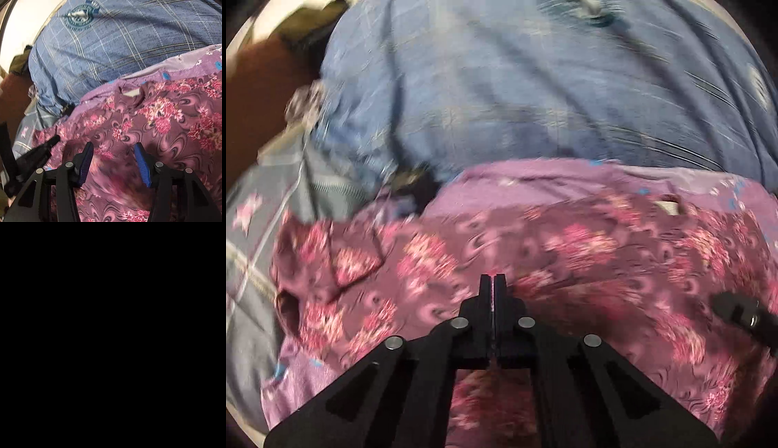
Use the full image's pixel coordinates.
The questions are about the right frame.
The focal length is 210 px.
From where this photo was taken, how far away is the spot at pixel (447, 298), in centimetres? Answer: roughly 16.1 centimeters
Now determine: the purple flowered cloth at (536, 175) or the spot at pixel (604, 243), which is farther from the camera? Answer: the purple flowered cloth at (536, 175)
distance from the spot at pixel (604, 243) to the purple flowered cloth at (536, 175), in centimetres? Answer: roughly 12.3 centimeters
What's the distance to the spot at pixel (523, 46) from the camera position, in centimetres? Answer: roughly 19.9 centimeters
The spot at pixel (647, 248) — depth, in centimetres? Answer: roughly 16.1 centimeters
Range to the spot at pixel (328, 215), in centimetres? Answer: roughly 22.8 centimeters
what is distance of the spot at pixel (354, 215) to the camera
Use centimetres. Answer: roughly 25.2 centimeters
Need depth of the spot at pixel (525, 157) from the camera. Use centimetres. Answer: roughly 26.2 centimeters
